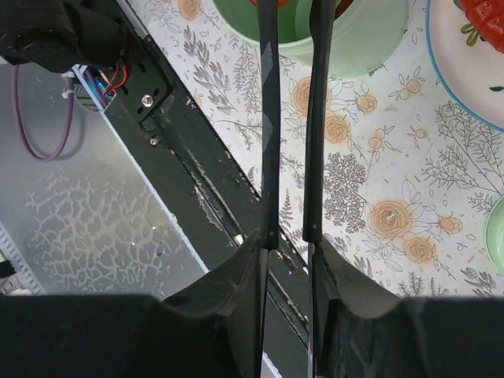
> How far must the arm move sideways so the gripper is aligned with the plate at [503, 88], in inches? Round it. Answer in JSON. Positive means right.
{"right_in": 7}
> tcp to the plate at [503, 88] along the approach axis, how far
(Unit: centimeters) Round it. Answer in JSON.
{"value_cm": 16}
